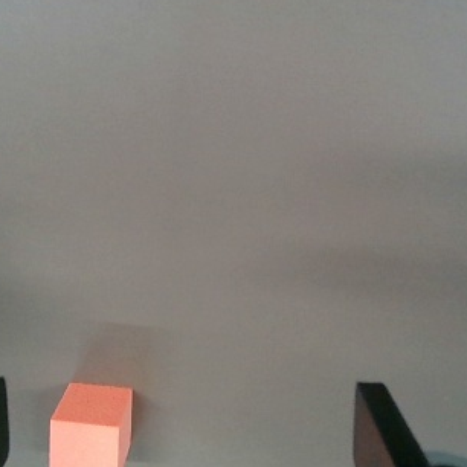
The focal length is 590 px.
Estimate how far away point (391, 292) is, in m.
0.518
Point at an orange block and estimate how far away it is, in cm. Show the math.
Position in the image: (93, 435)
Edge pixels: (50, 431), (132, 439)
Apparent size = √((132 - 50)² + (439 - 431)²) = 82 px
Real size ≈ 7.5 cm
Distance from the camera = focal length × real size / apparent size = 590 × 7.5 / 82 = 54.0 cm
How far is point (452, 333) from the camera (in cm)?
52.6
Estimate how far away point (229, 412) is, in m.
0.554
